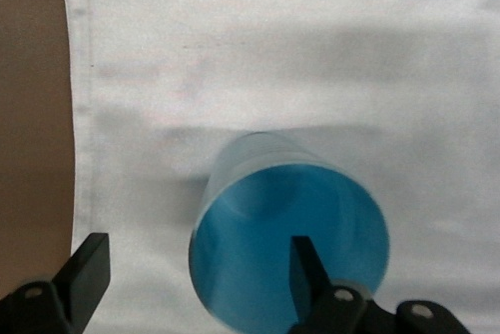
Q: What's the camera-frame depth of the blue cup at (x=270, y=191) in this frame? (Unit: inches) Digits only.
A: 8.8
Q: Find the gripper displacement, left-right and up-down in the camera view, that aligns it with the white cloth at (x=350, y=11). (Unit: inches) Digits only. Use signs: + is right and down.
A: [3.1, -4.5]
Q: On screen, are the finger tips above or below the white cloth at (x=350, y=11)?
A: below
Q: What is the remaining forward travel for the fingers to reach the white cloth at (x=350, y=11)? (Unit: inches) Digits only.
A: 2.2
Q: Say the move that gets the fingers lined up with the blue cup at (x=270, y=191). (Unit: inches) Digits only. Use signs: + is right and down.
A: [1.5, -0.5]
